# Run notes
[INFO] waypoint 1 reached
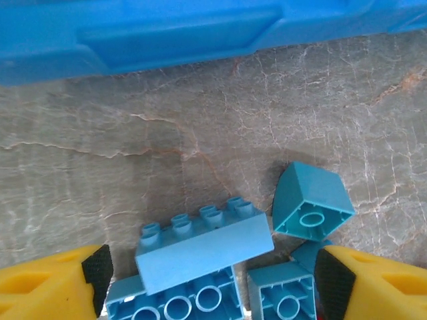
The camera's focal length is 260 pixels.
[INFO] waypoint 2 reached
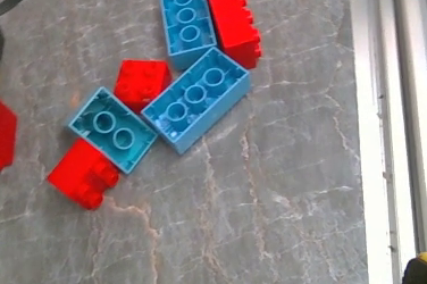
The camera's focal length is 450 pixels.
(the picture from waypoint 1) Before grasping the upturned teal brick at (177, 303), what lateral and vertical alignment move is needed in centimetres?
Shift 1.8 cm left and 5.1 cm down.
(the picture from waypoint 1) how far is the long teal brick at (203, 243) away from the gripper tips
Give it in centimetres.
I'd put it at 2.9 cm.
